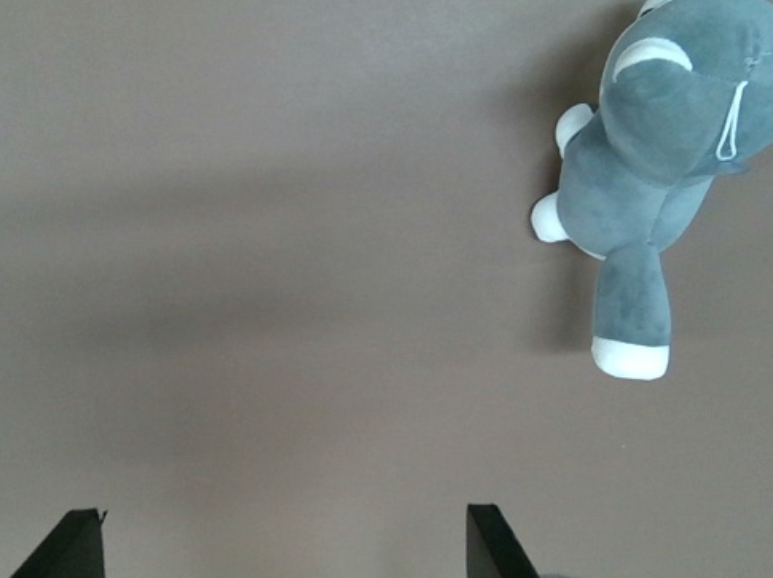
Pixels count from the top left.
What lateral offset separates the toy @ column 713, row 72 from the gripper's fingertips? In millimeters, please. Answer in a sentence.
Laterally, the toy @ column 713, row 72 lies away from the gripper tips by 231 millimetres to the right.
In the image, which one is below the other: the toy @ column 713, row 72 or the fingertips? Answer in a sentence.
In the image, the fingertips are below the toy @ column 713, row 72.
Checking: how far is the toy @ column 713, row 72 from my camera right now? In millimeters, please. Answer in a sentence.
The distance from the camera to the toy @ column 713, row 72 comes out to 344 millimetres.
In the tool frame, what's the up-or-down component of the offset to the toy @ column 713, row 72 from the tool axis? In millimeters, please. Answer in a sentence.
From the hand camera's perspective, the toy @ column 713, row 72 is offset from the gripper centerline by 161 millimetres up.
